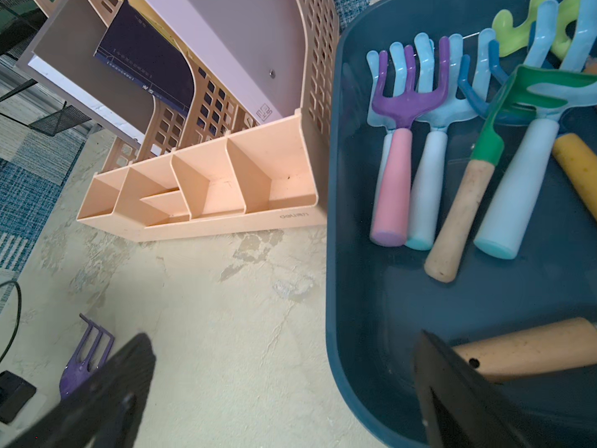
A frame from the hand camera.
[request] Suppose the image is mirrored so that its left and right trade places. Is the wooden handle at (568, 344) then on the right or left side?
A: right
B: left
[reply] B
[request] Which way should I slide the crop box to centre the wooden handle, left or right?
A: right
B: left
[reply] A
